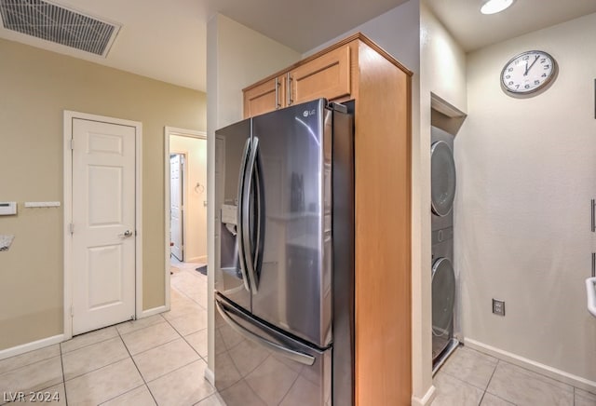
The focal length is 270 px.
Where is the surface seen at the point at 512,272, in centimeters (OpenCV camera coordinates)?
(173, 56, 219)

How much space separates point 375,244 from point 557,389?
1.85 m

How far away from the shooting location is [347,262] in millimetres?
1259

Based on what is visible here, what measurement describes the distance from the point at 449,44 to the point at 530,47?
643mm

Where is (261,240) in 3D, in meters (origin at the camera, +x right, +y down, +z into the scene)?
(-0.19, 0.20, 1.41)

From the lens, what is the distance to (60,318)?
2.51 metres

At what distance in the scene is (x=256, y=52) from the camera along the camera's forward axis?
2127 millimetres

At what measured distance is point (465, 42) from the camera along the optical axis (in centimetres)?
217

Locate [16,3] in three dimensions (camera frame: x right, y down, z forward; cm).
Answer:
(-186, -132, 179)

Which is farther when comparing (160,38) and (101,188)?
(101,188)

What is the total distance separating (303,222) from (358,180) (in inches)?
13.3

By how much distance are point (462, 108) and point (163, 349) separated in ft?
10.9

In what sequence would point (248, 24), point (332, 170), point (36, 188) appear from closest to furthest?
point (332, 170), point (248, 24), point (36, 188)

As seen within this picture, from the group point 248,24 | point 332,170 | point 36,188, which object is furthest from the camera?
point 36,188

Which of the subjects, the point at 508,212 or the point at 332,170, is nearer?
the point at 332,170

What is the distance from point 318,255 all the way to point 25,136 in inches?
110

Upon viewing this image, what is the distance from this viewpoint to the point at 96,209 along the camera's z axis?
272 centimetres

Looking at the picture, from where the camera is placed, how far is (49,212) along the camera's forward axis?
2459 millimetres

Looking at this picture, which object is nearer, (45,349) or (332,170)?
(332,170)

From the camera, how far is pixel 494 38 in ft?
6.98

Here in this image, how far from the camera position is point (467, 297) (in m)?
2.42

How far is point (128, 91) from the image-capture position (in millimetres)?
2871

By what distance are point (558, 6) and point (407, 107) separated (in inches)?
48.0
